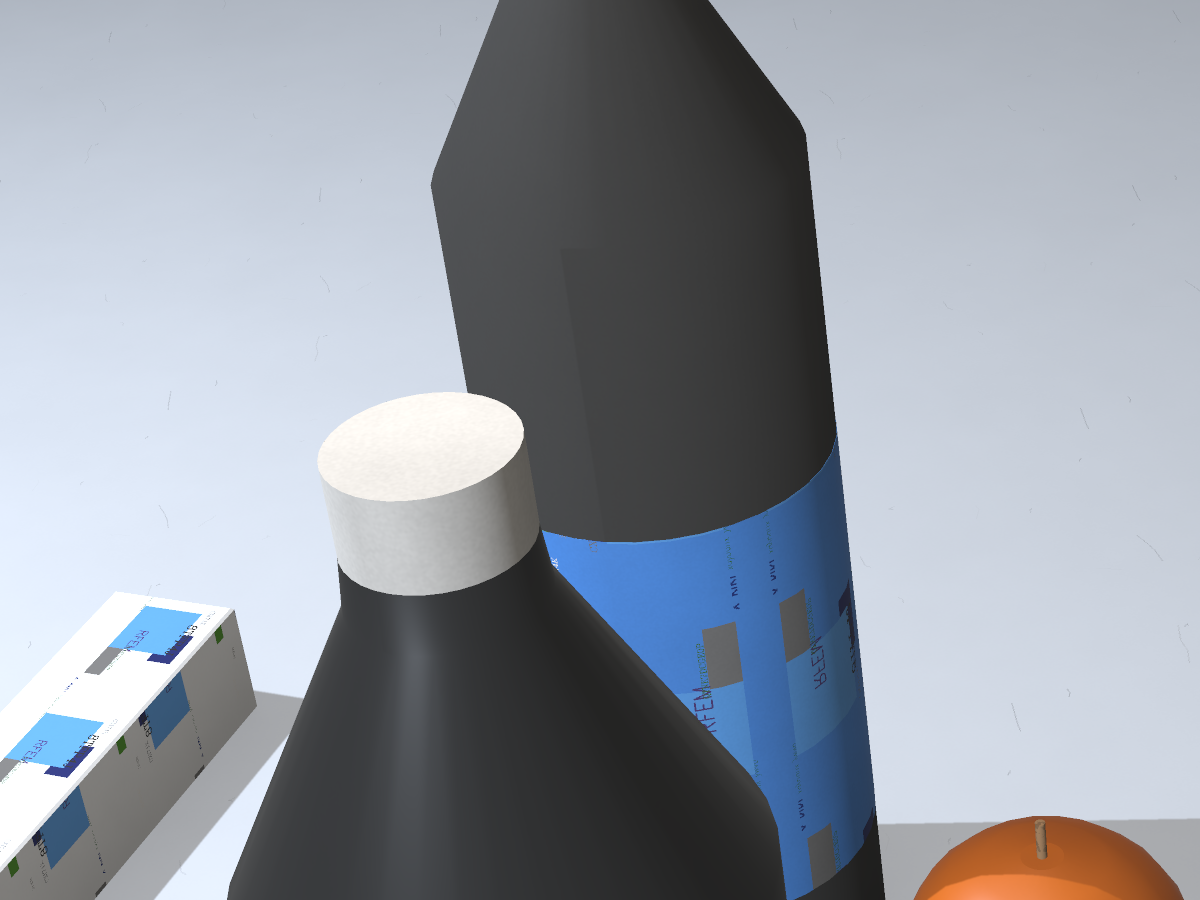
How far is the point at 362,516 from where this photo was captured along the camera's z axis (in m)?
0.409

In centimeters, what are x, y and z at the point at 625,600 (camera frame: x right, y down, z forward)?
(0.6, 3.6, 68.8)

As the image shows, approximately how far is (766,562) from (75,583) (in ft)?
1.225

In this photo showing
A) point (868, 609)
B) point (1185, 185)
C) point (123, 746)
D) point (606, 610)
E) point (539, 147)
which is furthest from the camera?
point (1185, 185)

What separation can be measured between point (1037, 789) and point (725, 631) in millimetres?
173

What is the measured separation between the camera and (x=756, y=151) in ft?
2.134

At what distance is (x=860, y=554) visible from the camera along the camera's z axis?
0.944 meters

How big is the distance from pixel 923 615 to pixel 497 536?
512 mm

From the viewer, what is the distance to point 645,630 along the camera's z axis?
692 mm

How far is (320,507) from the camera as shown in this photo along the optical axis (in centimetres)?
101.4

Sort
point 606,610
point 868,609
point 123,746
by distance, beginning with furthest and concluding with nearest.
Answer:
point 868,609, point 123,746, point 606,610

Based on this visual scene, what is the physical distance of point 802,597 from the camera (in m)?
0.702

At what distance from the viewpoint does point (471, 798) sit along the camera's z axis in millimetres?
418

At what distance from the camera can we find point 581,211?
63.9cm

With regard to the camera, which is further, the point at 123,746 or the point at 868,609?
the point at 868,609

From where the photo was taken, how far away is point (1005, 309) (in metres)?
1.071

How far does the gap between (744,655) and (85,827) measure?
0.233m

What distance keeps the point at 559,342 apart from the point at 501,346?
0.057 ft

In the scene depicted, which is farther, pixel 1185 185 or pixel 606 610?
pixel 1185 185

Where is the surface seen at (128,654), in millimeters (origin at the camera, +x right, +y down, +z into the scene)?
(-142, 62, 879)

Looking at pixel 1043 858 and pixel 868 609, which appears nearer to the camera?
pixel 1043 858

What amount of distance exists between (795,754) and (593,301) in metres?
0.140

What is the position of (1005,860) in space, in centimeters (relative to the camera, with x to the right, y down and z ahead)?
(9.8, 9.9, 70.1)
